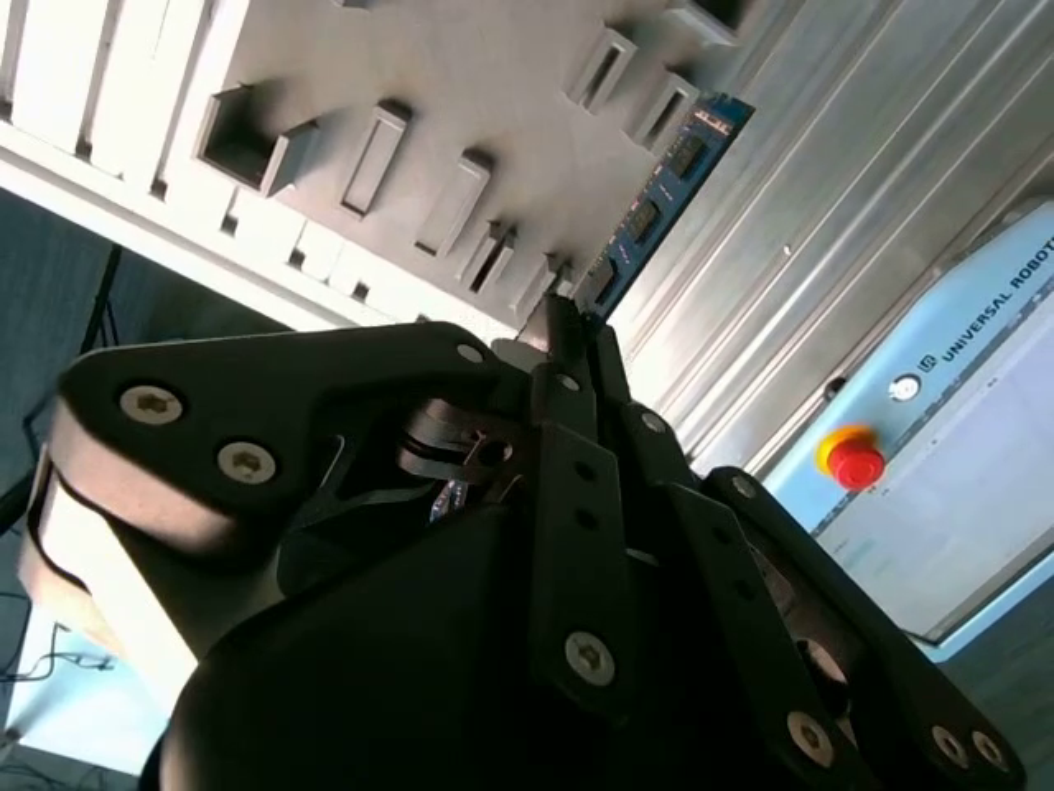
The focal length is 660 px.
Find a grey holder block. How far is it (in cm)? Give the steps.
Location: (595, 81)
Edges: (579, 104), (624, 36)
Size in pixels = √((624 − 579)² + (104 − 36)²) = 82 px
True size ≈ 3.5 cm
Distance from the camera = focal length × true size ÷ size in pixels = 660 × 3.5 ÷ 82 = 28.2 cm
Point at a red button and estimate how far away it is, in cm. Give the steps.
Location: (858, 465)
Edges: (837, 445), (875, 482)
Size in pixels = √((875 − 837)² + (482 − 445)²) = 53 px
True size ≈ 3.0 cm
Distance from the camera = focal length × true size ÷ size in pixels = 660 × 3.0 ÷ 53 = 37.4 cm
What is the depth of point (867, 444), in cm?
36.8
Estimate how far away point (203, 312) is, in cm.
126.3
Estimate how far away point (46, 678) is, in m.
1.628
